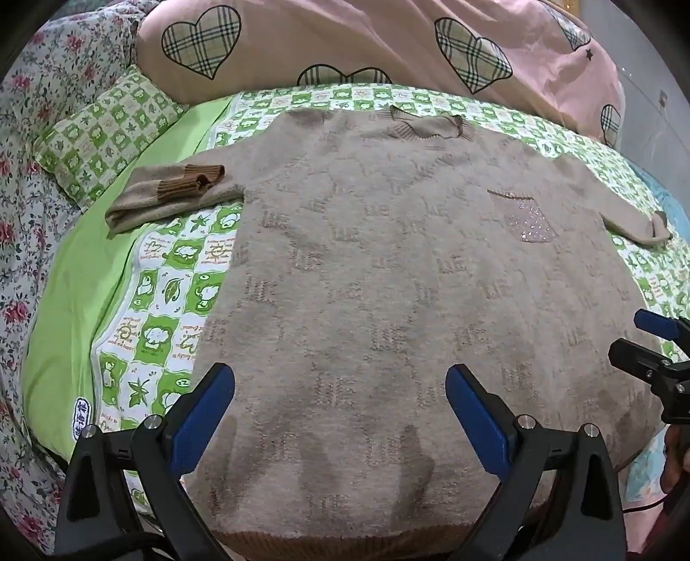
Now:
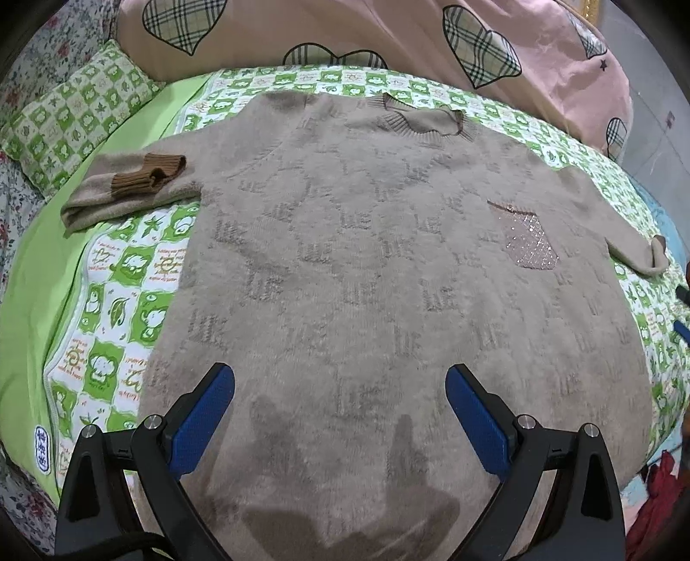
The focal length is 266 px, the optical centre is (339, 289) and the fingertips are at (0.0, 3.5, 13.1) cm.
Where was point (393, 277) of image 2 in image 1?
[411, 247]
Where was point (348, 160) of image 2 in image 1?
[366, 164]
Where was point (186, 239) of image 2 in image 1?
[233, 231]
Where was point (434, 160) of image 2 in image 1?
[438, 159]
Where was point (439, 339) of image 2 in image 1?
[452, 295]
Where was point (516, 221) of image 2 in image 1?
[515, 205]
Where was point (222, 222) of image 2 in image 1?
[268, 213]
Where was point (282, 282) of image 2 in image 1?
[321, 256]
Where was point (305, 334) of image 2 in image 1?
[343, 291]
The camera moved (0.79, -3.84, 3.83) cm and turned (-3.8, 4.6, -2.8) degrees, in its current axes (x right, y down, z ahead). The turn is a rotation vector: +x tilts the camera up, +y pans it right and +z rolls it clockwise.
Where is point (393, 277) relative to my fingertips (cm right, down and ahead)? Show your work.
In image 1: (411, 247)
Lens distortion: small
With the camera's turn undone = (411, 247) rotated by (3.8, -4.6, 2.8) degrees = (392, 233)
Disparity in y = 233 - 277 = -44 px
Pixels from centre = 233 - 289 = -56 px
Depth = (focal length · move down - pixels from centre · move ahead) / disparity = (266 · (-3.84) - (-56) · 3.83) / (-44) = (-1021.44 - (-214.48)) / (-44) = -806.96 / (-44) = 18.3 cm
Right of the camera = (x - centre x) · depth / focal length = (393 - 339) · 18.3 / 266 = 3.7 cm
Down from the camera = (y - centre y) · depth / focal length = (277 - 289) · 18.3 / 266 = -0.8 cm
Offset = (right, down, depth) - fingertips = (3.7, -0.8, 18.3) - (0.0, 3.5, 13.1) = (3.7, -4.3, 5.2) cm
Would closing now pinch that exact spot? no
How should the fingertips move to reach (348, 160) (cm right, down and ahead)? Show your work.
In image 1: (366, 164)
Lens distortion: too large to triangulate
Estimated depth ≈ 25.2 cm
Right of the camera ≈ 1.0 cm
Down from the camera ≈ -13.3 cm
Offset = (right, down, depth) - fingertips = (1.0, -13.3, 25.2) - (0.0, 3.5, 13.1) = (1.0, -16.8, 12.1) cm
Would closing now pinch that exact spot? no
